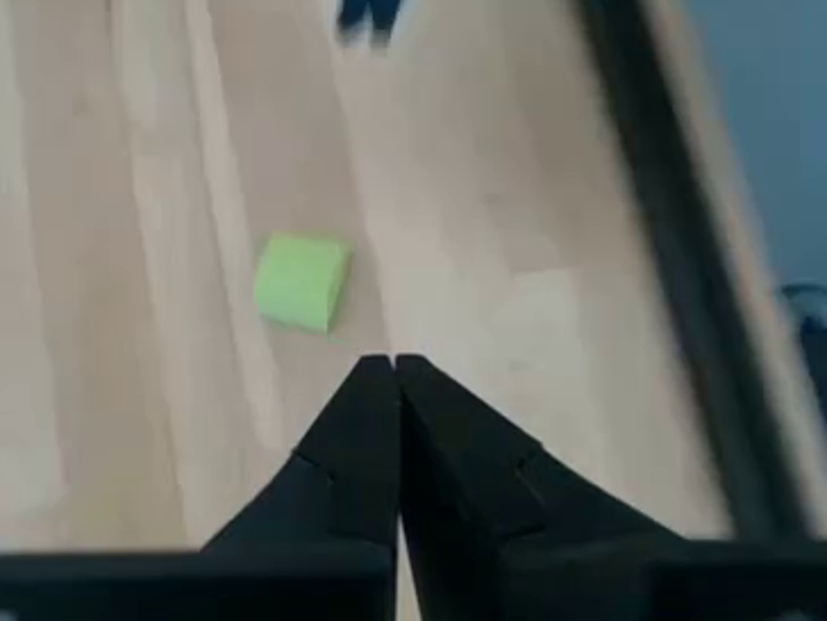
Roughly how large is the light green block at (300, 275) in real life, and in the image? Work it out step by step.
Actual size ≈ 3.4 cm
Opposite edges: (289, 325), (308, 240)
Size in pixels = √((308 - 289)² + (325 - 240)²) = 87 px
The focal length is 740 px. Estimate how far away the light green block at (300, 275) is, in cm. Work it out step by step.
Depth = focal length × actual size / size in pixels = 740 × 3.4 / 87 = 28.9 cm
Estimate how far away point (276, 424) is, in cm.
28.5
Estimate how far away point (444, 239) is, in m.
0.29
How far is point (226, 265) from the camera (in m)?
0.30
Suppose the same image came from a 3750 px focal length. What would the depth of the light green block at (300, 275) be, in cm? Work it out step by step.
Depth = focal length × actual size / size in pixels = 3750 × 3.4 / 87 = 146.6 cm
